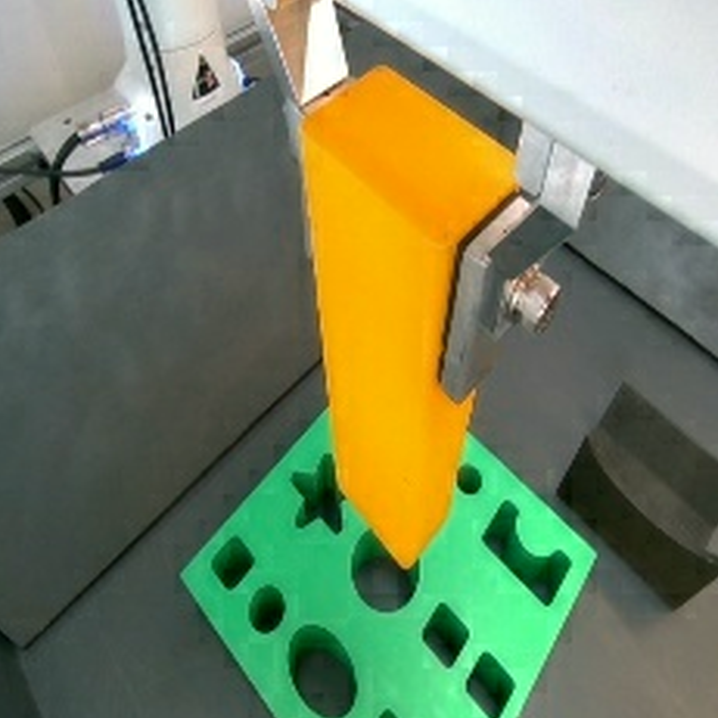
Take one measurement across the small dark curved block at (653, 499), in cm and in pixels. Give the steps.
True span ≈ 11.2 cm
Edges: (613, 547), (698, 447)
Span in pixels = sqrt((698 - 613)^2 + (547 - 447)^2) = 131 px
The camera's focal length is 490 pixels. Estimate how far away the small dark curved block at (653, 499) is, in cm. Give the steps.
Depth = focal length * true span / span in pixels = 490 * 11.2 / 131 = 41.9 cm
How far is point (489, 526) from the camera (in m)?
0.42
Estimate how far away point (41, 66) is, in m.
0.70
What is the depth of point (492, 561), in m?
0.38
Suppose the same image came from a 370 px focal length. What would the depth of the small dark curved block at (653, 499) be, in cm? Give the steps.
Depth = focal length * true span / span in pixels = 370 * 11.2 / 131 = 31.6 cm
